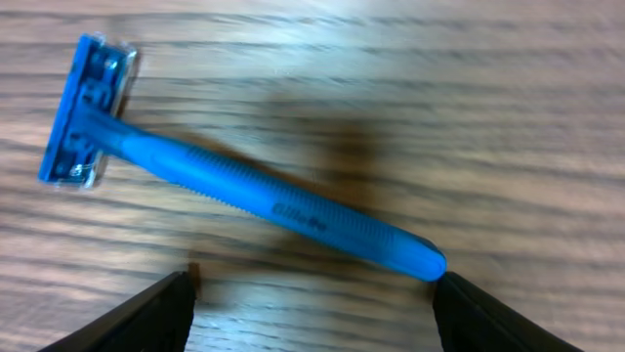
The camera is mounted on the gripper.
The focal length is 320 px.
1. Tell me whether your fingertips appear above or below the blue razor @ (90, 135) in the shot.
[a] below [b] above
[a] below
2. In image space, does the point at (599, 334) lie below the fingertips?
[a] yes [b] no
[a] yes
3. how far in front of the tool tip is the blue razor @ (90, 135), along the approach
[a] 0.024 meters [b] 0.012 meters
[b] 0.012 meters
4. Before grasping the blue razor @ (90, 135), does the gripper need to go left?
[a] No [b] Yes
[b] Yes
